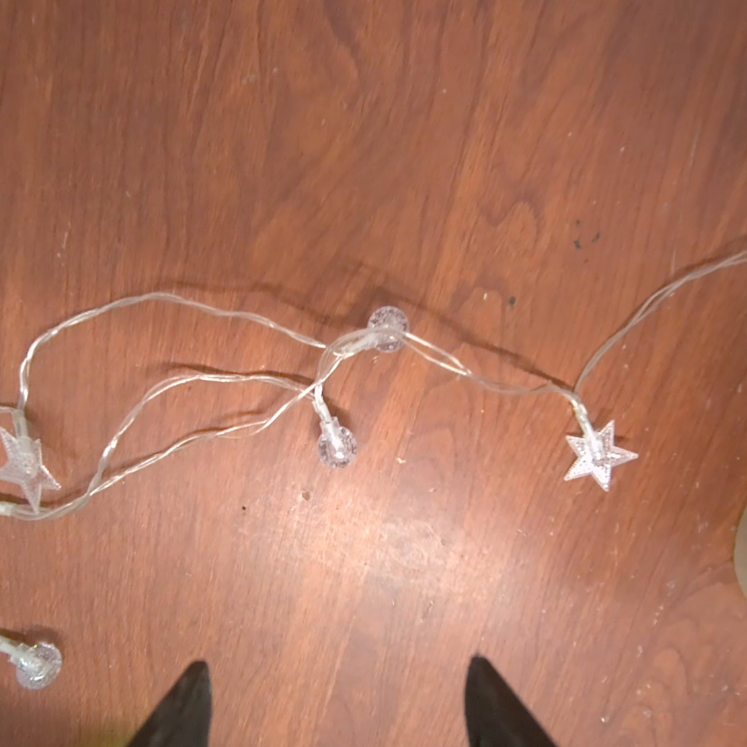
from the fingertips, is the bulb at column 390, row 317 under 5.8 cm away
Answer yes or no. No.
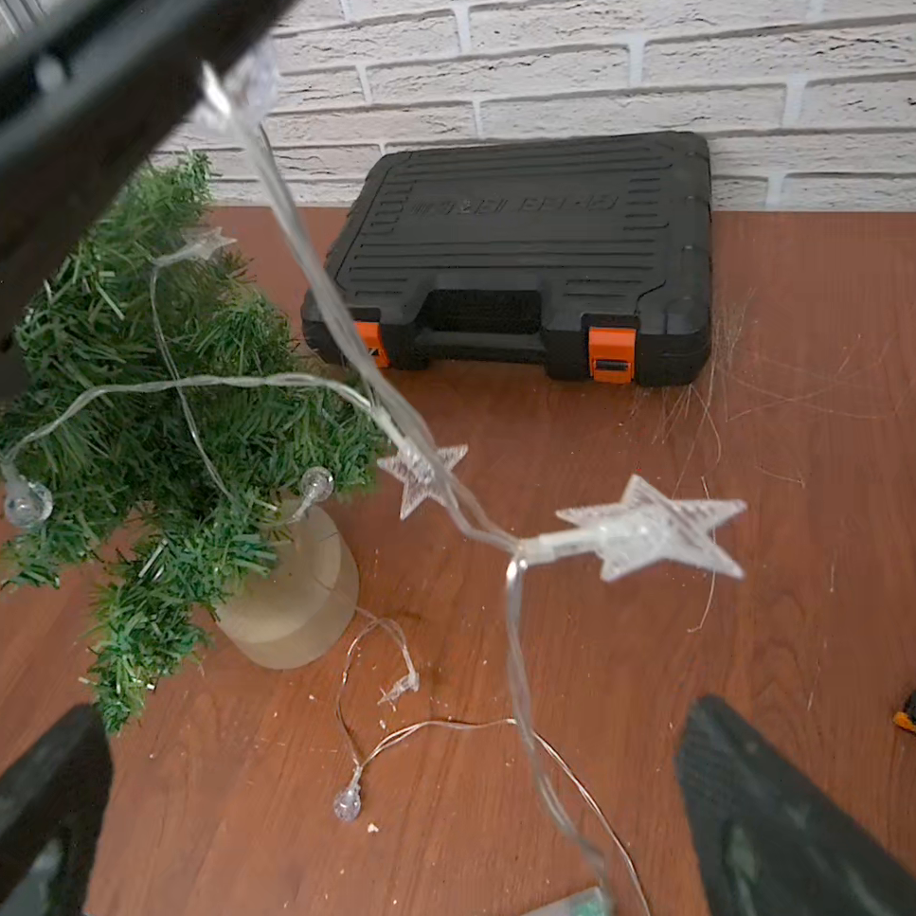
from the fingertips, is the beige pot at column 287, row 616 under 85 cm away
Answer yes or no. Yes.
